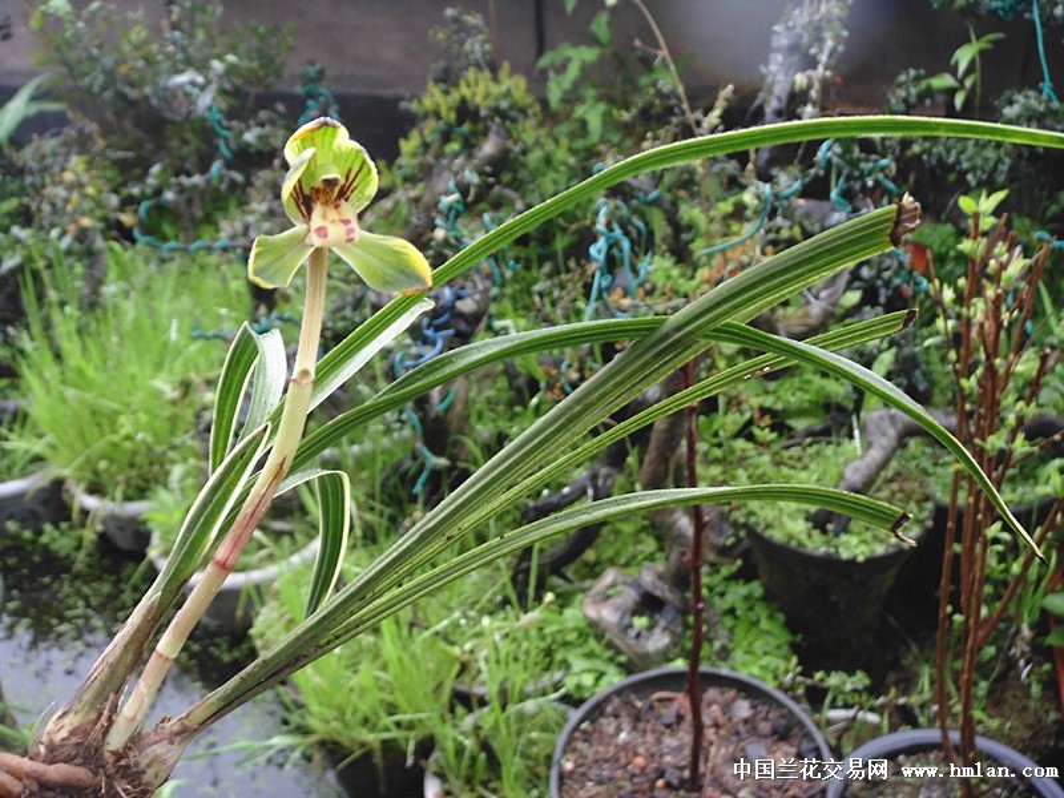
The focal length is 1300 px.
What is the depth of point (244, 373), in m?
0.325
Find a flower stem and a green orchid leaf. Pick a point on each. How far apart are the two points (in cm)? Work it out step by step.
Flower stem: pixel (246, 511), depth ≈ 28.8 cm
Green orchid leaf: pixel (553, 343), depth ≈ 29.4 cm
Gap in the image plane ≈ 7.8 cm
Depth gap = 29.4 − 28.8 = 0.6 cm
Distance = √(gap in the image plane² + depth gap²) = √(7.8² + 0.6²) = 7.8 cm
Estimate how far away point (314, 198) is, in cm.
26.9
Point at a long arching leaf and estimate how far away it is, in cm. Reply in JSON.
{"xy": [611, 512], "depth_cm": 30.9}
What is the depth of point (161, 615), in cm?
29.6
